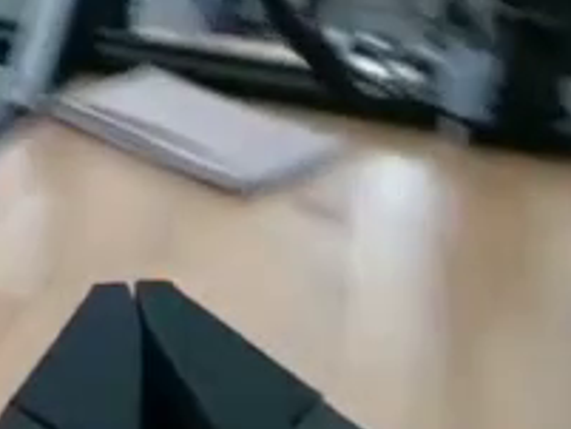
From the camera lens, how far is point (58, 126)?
0.65m

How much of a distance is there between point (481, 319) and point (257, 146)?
0.21 metres

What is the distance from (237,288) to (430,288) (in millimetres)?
107

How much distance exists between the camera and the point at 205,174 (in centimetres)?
59.9

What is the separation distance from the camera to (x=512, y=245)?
59.1 centimetres

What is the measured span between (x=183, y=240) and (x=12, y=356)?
6.23 inches

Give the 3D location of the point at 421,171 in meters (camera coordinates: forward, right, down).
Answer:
(0.681, 0.090, -0.031)

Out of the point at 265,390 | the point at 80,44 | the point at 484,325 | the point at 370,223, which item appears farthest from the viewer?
the point at 80,44

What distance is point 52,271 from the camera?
1.507 feet

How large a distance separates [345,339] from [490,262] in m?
0.14

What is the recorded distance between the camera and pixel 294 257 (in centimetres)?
52.7

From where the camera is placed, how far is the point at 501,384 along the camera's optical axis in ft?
1.47

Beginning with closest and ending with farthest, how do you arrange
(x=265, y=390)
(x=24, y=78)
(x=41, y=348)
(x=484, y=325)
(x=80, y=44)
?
1. (x=265, y=390)
2. (x=41, y=348)
3. (x=484, y=325)
4. (x=24, y=78)
5. (x=80, y=44)

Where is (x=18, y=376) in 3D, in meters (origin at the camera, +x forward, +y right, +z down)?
(0.365, -0.108, 0.067)

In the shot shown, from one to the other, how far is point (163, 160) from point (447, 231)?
0.18m

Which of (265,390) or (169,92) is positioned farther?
(169,92)

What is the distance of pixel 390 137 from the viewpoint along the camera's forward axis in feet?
2.41

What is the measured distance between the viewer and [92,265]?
0.47 meters

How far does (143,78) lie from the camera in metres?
0.75

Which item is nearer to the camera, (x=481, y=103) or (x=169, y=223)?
(x=169, y=223)

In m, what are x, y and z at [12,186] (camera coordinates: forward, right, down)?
(0.547, -0.167, -0.017)
